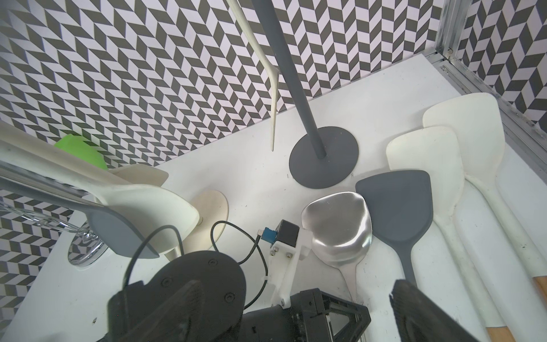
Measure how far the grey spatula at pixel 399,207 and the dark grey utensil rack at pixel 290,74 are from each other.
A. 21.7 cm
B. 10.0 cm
A
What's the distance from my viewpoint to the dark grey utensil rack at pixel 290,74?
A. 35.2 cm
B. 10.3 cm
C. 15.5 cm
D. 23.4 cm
D
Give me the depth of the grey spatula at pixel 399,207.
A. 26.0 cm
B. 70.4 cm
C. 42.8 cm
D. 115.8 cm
A
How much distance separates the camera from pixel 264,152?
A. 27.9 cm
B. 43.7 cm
B
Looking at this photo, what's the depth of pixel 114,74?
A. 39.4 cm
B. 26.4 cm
A
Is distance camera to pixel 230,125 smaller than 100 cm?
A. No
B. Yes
B
